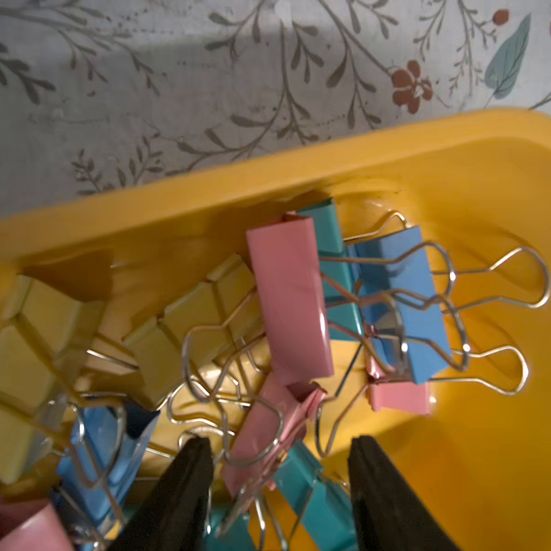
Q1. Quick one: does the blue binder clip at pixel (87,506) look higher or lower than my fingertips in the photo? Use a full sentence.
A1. In the photo, the blue binder clip at pixel (87,506) appears lower than the fingertips.

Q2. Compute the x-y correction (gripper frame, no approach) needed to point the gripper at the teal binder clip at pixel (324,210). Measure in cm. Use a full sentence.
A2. The in-plane displacement from the gripper axis to the teal binder clip at pixel (324,210) amounts to 2 centimetres to the right and 6 centimetres up.

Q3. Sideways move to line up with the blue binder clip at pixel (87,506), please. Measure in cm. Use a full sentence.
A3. The horizontal offset in the image from the tool tip to the blue binder clip at pixel (87,506) is 6 centimetres to the left.

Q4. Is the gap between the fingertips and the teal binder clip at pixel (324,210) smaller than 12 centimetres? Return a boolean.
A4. true

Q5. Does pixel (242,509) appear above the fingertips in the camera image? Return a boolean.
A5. False.

